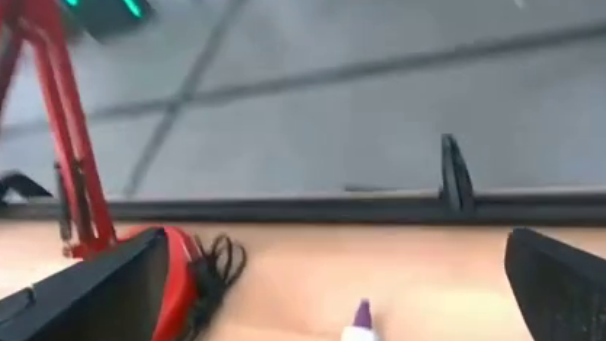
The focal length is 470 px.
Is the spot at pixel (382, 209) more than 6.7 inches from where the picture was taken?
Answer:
yep
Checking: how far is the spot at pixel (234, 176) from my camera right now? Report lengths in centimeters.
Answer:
188.5 centimeters
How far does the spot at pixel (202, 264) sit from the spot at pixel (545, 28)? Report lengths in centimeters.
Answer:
165.9 centimeters
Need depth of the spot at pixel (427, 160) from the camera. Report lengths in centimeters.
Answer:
151.4 centimeters
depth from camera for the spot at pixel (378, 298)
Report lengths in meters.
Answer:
0.355 meters
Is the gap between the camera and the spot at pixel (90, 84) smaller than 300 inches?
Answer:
yep
